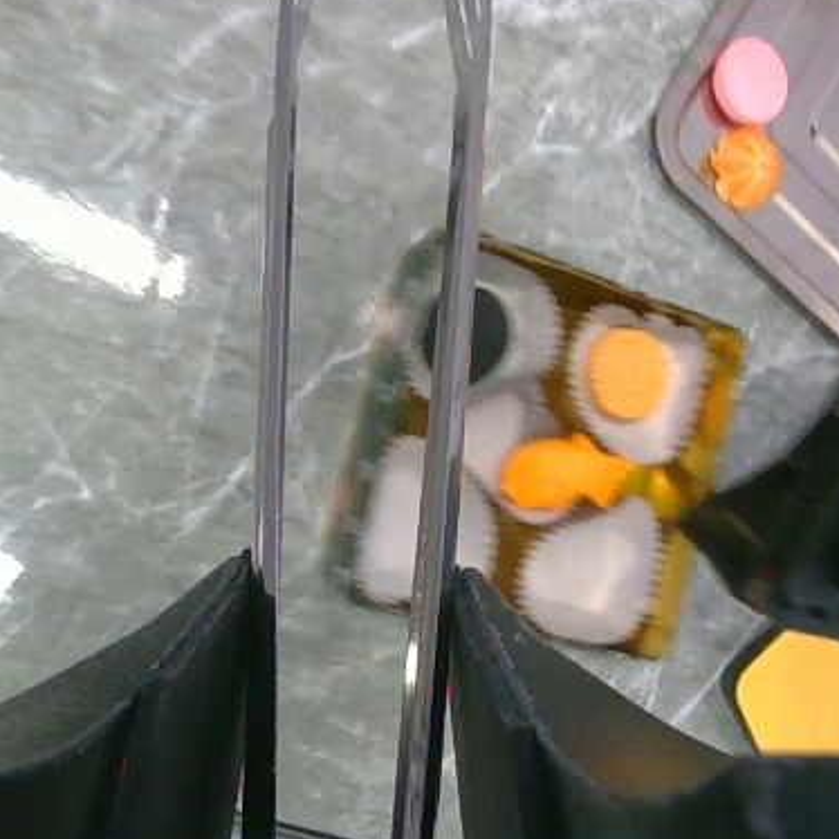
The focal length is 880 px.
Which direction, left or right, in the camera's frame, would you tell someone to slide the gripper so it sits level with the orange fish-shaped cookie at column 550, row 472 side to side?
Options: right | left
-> right
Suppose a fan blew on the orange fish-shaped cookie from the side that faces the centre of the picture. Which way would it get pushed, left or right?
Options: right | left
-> right
